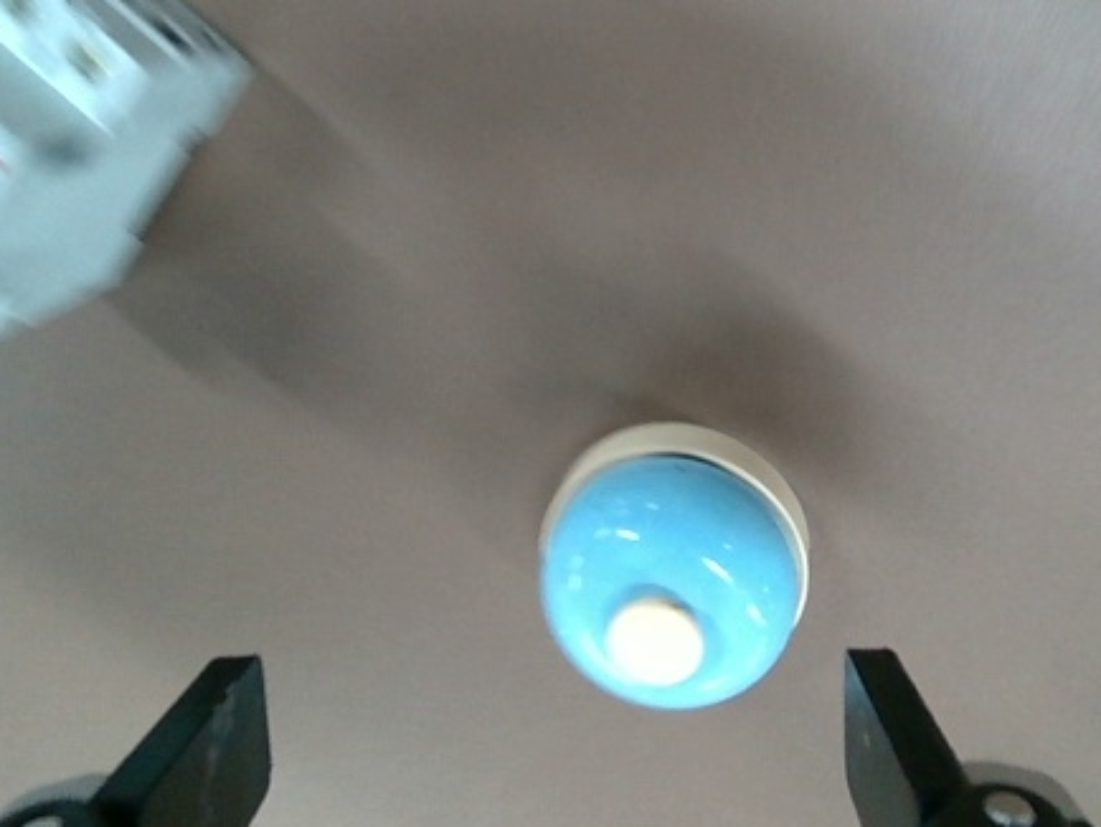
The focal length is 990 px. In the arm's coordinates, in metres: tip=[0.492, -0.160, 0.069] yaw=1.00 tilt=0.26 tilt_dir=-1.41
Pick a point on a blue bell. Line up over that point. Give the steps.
Blue bell: at (671, 577)
Spot straight below the gripper: (610, 527)
Error right in the picture: about 0.014 m
Error up in the picture: about -0.007 m
Picture right, in the arm's axes = (cos(yaw), sin(yaw)) = (cos(1.00), sin(1.00)) = (0.540, 0.841)
Picture up, in the arm's axes = (-sin(yaw), cos(yaw)) = (-0.841, 0.540)
Move = error right * picture right + error up * picture up = 0.014 * (0.540, 0.841) + (-0.007) * (-0.841, 0.540) = (0.013, 0.008) m
Goal = tip + move = (0.492, -0.160) + (0.013, 0.008) = (0.505, -0.152) m
Distance to move = sqrt(0.013^2 + 0.008^2) = 0.015 m
Lined up already (within 0.02 m)? 0.015 < 0.02, so yes
